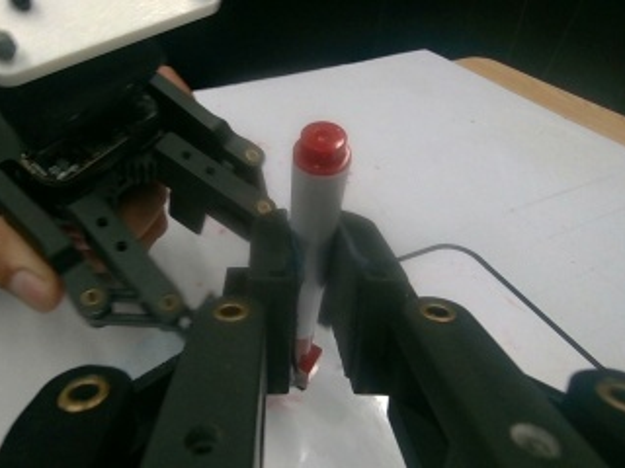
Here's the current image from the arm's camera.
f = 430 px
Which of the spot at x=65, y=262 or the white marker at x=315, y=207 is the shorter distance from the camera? The white marker at x=315, y=207.
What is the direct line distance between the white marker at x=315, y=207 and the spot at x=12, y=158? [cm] 11.3 cm.
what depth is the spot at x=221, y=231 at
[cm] 26.8 cm.
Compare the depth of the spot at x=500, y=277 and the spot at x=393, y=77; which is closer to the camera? The spot at x=500, y=277.
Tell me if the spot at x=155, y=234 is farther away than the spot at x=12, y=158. Yes.
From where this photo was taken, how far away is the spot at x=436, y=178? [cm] 32.5 cm.
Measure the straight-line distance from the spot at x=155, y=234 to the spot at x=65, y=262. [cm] 6.7 cm.
